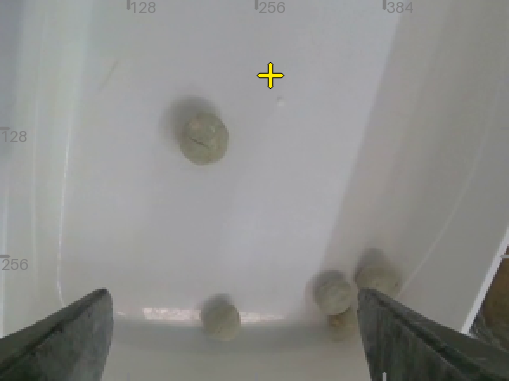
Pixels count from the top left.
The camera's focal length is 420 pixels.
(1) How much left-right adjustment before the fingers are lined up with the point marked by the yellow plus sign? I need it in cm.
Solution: right: 2.4 cm
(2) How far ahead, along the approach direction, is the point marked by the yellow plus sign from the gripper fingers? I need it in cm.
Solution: 19.9 cm
